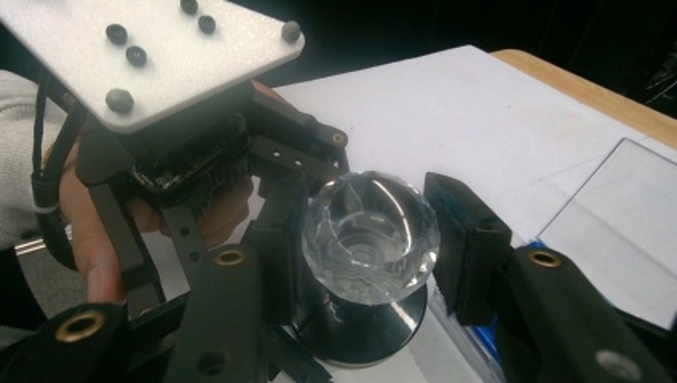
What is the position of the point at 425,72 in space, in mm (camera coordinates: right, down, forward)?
(119, -161, 471)

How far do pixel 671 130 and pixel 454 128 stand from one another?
25.3cm

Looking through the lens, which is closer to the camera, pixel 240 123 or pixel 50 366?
pixel 50 366

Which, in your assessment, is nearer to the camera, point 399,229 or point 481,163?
point 399,229

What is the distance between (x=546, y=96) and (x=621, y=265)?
24.8 centimetres

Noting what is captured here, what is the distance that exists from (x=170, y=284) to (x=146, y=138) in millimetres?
151

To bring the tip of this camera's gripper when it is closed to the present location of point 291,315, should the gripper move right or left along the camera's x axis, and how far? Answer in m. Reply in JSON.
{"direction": "left", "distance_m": 0.020}

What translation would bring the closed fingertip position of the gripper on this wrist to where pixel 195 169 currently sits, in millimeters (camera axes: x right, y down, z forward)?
(-65, -15, 24)

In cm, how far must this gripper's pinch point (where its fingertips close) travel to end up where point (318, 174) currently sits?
4.5

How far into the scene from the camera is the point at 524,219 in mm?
278

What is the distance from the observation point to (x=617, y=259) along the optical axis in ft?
0.815

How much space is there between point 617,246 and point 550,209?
0.051 m

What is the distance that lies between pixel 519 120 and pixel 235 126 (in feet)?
1.130

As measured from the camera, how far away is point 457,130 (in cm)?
37.2

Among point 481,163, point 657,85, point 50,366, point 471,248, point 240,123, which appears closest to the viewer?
point 50,366

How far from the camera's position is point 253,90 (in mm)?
142

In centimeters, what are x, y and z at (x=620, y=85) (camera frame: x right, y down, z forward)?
(102.8, -38.6, 125.3)

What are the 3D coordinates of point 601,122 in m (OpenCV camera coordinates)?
(0.289, -0.076, 0.377)

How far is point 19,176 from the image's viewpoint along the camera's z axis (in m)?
0.174

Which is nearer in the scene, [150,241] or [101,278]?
[101,278]

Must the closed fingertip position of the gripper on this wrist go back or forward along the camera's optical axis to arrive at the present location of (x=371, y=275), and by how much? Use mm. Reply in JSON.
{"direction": "back", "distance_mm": 30}

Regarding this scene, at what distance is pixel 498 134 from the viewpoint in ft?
1.193

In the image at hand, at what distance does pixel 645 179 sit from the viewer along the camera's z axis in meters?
0.304

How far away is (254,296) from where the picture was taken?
61mm

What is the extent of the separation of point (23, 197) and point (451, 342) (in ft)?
0.814

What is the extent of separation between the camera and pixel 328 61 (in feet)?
3.432

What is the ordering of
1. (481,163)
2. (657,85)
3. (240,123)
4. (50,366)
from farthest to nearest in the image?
(657,85)
(481,163)
(240,123)
(50,366)
